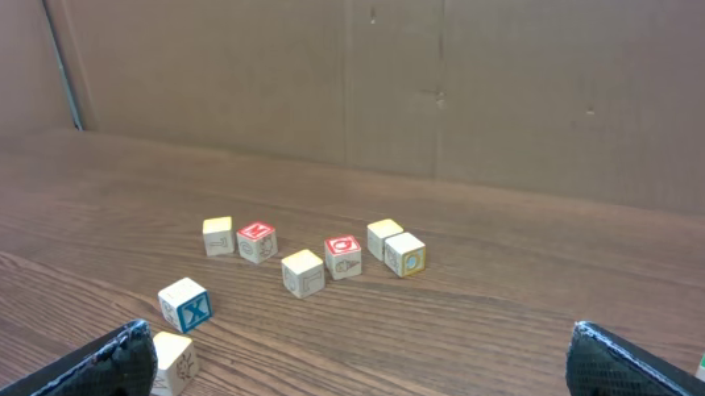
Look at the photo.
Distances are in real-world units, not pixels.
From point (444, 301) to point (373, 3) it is 41.6 centimeters.
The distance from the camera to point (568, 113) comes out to 53.7 centimeters.
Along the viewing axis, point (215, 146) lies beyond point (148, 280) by 38.9 centimeters.
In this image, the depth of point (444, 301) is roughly 39.7 centimeters.
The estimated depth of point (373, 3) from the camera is 58.5 centimeters.
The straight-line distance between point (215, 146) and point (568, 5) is 63.3 centimeters.
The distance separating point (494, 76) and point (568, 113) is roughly 10.4 centimeters.
